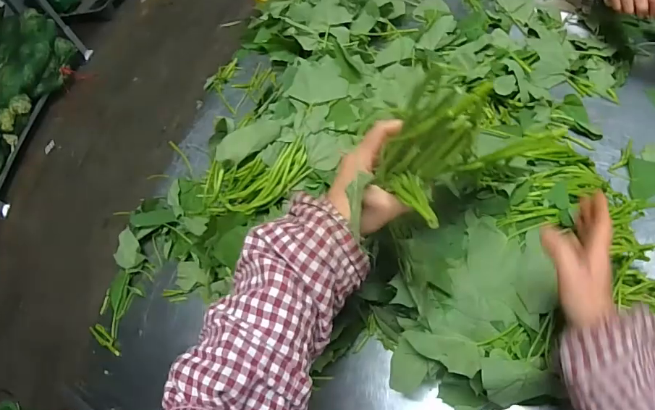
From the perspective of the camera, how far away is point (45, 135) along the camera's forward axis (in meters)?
2.468

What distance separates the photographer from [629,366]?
0.897 feet

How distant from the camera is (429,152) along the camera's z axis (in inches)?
14.27

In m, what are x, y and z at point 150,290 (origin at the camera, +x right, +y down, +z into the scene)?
(-0.315, 0.144, 0.727)

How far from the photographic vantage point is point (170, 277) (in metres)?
0.728

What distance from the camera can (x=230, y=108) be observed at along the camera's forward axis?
84.4cm

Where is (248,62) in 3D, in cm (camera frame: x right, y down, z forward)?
(-17.4, -29.0, 88.9)

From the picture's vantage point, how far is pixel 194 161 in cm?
81.9

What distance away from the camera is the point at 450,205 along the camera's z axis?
52.7cm

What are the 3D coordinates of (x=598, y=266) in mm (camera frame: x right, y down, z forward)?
(224, 53, 322)

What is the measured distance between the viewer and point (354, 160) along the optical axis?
1.305 feet

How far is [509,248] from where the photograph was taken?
46.7 centimetres
